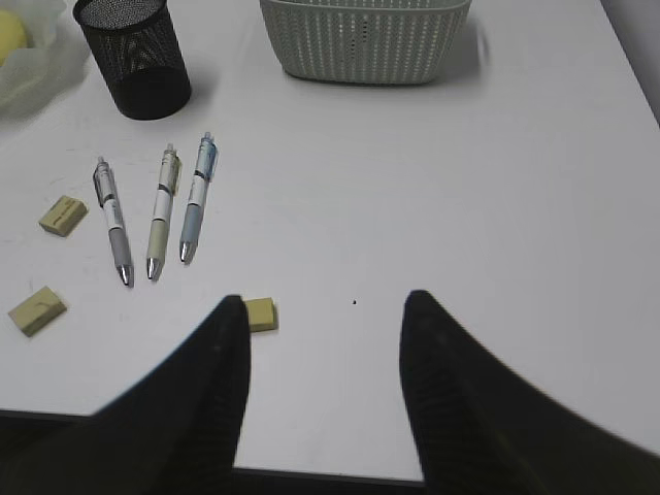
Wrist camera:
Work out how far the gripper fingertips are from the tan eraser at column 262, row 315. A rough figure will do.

25 cm

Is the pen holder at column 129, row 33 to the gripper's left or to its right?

left

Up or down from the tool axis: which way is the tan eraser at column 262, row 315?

down

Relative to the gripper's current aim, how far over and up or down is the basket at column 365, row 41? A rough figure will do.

right 4 cm, up 4 cm

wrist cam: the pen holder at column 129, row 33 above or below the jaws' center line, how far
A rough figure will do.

up 4 cm

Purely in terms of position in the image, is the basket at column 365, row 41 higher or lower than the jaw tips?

higher

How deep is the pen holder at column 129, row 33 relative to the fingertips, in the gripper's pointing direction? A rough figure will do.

37 cm

